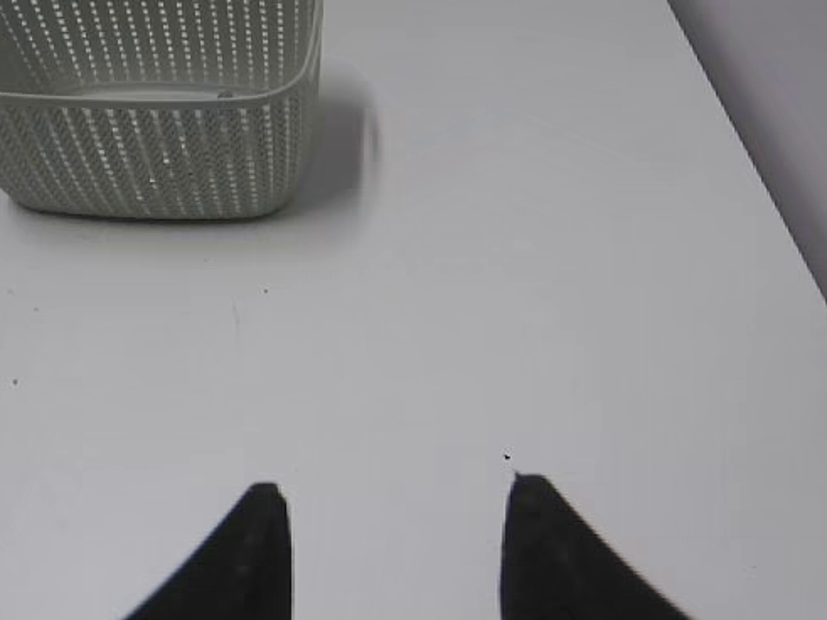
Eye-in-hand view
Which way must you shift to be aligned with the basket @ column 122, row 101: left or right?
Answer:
Left, as far as I can tell.
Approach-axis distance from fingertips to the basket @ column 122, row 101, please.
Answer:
Approximately 323 millimetres.
